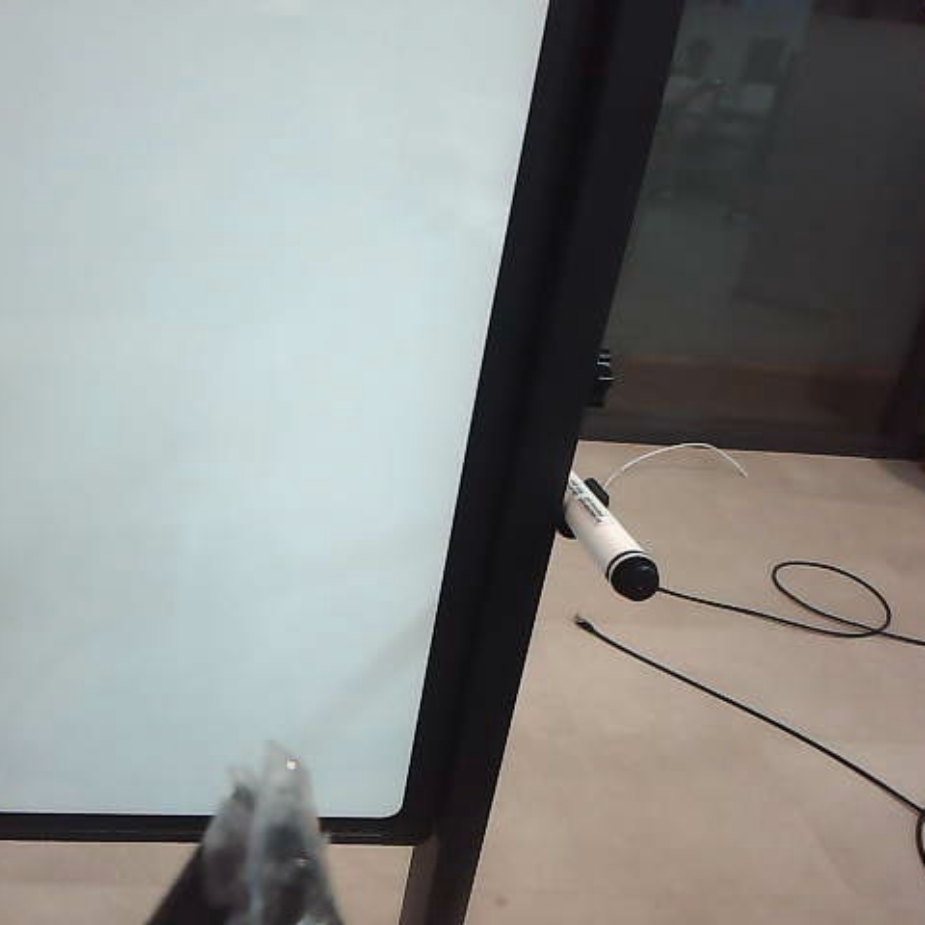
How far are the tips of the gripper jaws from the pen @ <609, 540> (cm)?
approx 21.8 cm
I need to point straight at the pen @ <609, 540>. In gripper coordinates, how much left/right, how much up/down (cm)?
right 9.4 cm, down 9.3 cm
